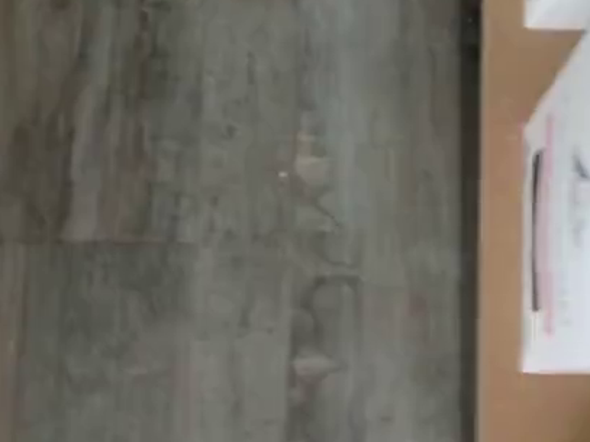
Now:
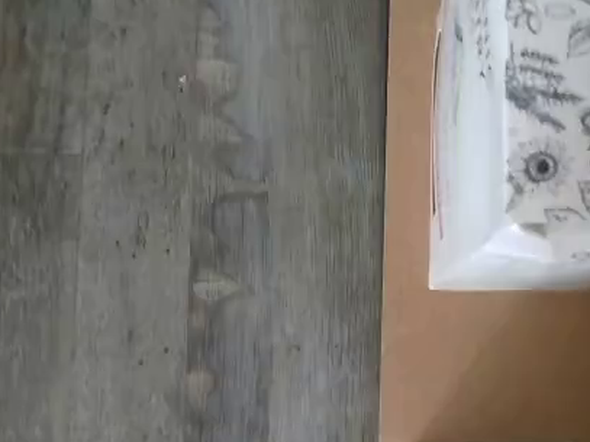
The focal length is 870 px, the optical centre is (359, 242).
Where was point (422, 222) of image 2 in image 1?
[515, 312]
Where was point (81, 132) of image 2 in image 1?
[193, 222]
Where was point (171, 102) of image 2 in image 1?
[273, 194]
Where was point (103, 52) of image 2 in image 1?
[212, 150]
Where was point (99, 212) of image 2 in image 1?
[208, 295]
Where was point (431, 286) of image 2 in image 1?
[523, 370]
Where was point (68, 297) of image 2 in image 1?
[181, 373]
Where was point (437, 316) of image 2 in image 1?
[529, 398]
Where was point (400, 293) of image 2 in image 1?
[496, 376]
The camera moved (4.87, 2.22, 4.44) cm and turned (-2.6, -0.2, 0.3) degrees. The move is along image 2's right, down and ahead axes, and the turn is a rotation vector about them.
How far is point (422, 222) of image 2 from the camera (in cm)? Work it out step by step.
Match in image 1: (515, 312)
Lens distortion: small
With the camera's turn undone = (515, 312) rotated by (2.6, 0.2, -0.3) degrees = (518, 272)
Disparity in x = 518 - 422 = 96 px
Pixels from centre = 518 - 359 = 159 px
Depth = (focal length * move right - pixels from centre * move ahead) / disparity = (870 * 4.87 - 159 * 4.44) / 96 = (4236.9 - 705.96) / 96 = 3530.94 / 96 = 36.8 cm
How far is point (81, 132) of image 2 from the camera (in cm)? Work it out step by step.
Match in image 1: (193, 222)
Lens distortion: small
With the camera's turn undone = (193, 222) rotated by (2.6, 0.2, -0.3) degrees = (196, 183)
Disparity in x = 196 - 81 = 115 px
Pixels from centre = 196 - 359 = -163 px
Depth = (focal length * move right - pixels from centre * move ahead) / disparity = (870 * 4.87 - (-163) * 4.44) / 115 = (4236.9 - (-723.72)) / 115 = 4960.62 / 115 = 43.1 cm
